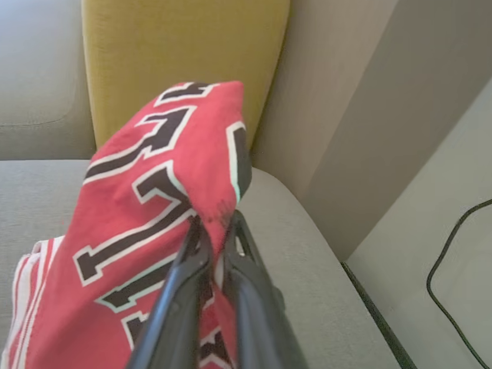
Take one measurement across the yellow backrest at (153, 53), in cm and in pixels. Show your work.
Physical size ~ 30.0 cm
Edges: (85, 53), (278, 53)
Size in the image = 278 - 85 = 193 px
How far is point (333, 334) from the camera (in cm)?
27.5
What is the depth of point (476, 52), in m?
0.39
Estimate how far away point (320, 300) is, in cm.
30.3
